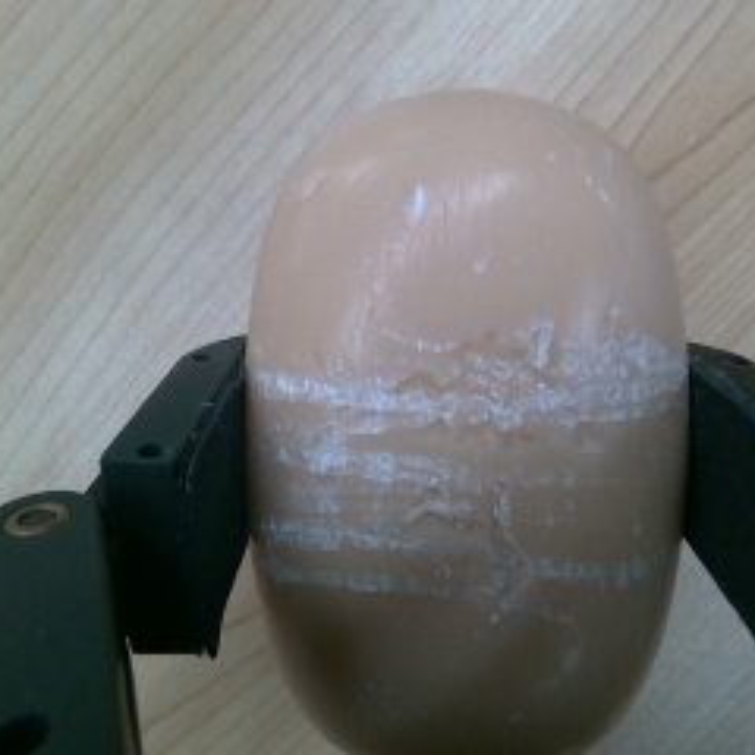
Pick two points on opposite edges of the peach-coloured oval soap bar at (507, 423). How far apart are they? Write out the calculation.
Real size ≈ 4.9 cm
Endpoints: (250, 423), (684, 423)
Size in the image = 684 - 250 = 434 px
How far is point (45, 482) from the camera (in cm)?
13.4
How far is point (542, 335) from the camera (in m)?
0.070
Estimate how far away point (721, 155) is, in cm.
12.3
